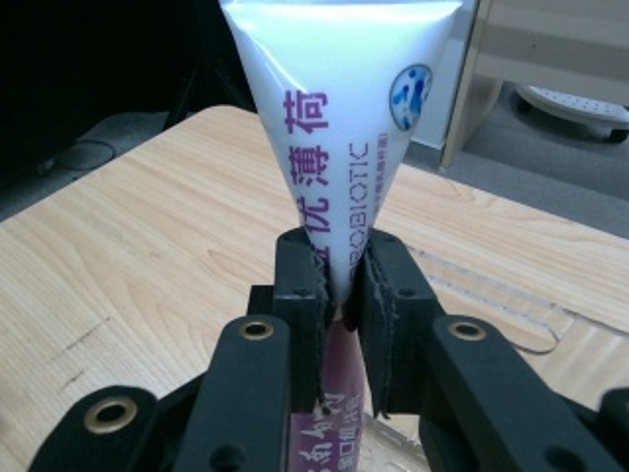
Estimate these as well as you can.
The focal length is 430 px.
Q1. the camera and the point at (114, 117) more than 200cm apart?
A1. No.

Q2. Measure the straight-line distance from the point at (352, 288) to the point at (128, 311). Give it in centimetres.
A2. Approx. 21.8cm.

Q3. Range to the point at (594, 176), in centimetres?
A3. Approx. 137.8cm.

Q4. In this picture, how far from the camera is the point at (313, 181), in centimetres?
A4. Approx. 8.2cm.

